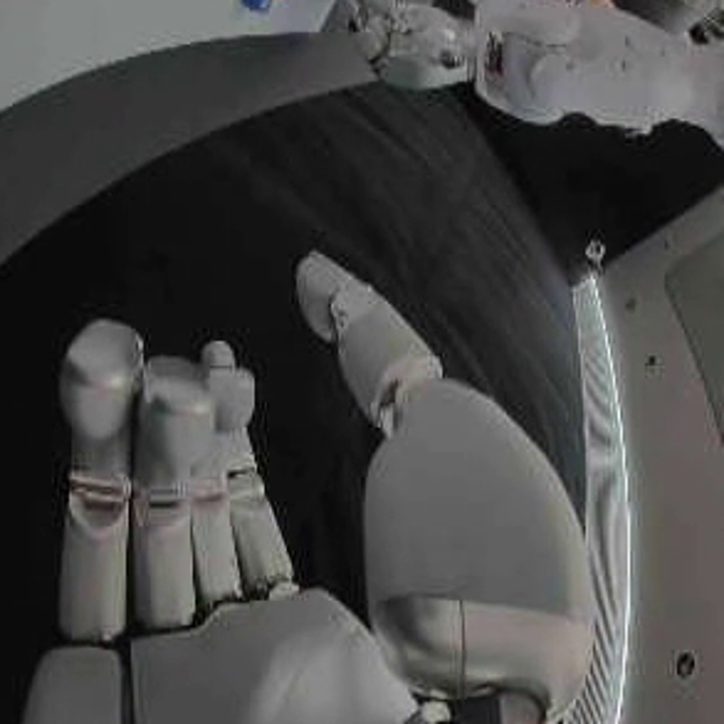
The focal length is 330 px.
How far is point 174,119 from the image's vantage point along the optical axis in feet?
0.852

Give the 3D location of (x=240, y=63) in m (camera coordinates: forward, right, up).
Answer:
(0.285, -0.113, 0.256)

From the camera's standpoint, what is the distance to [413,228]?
1.233 m

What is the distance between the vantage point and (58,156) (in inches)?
6.19

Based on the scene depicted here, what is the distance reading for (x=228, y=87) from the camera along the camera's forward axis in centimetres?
30.1

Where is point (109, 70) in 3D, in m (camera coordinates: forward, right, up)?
(0.153, -0.160, 0.168)

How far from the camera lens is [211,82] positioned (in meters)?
0.269

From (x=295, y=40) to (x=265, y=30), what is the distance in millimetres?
83

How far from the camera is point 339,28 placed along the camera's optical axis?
0.398 m

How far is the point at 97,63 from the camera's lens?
138mm

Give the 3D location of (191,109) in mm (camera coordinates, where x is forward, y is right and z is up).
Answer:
(273, -160, 209)

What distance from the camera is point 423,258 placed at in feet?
3.960

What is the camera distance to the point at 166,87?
21.8cm
